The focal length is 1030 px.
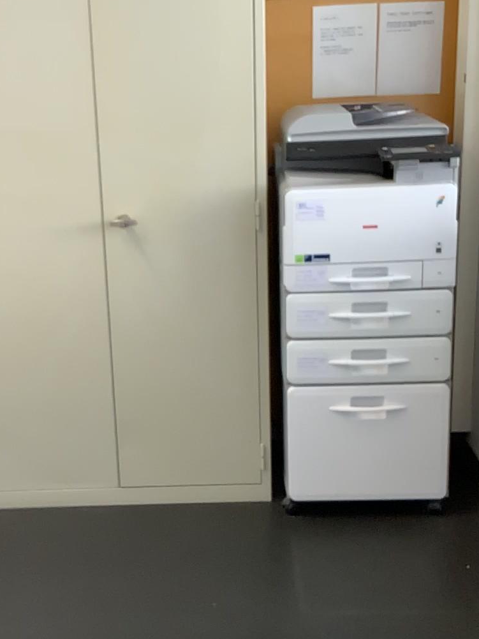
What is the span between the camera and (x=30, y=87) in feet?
9.71

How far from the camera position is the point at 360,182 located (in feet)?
9.99

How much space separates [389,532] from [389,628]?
520 mm

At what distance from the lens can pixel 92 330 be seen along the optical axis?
3.20 meters

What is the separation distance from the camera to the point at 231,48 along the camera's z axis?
2.97 meters

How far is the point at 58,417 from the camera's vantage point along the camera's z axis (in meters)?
3.28

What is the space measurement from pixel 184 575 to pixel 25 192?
1220mm

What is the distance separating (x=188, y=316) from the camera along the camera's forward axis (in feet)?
10.5

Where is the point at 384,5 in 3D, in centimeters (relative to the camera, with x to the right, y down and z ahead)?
(48, -103, 342)

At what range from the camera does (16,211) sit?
3.07 meters

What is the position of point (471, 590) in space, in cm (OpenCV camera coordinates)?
(62, 73, 286)

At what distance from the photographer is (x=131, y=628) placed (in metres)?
2.69

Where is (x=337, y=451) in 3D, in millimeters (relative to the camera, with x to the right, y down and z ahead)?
(298, 406, 3213)

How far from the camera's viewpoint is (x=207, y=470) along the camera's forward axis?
132 inches
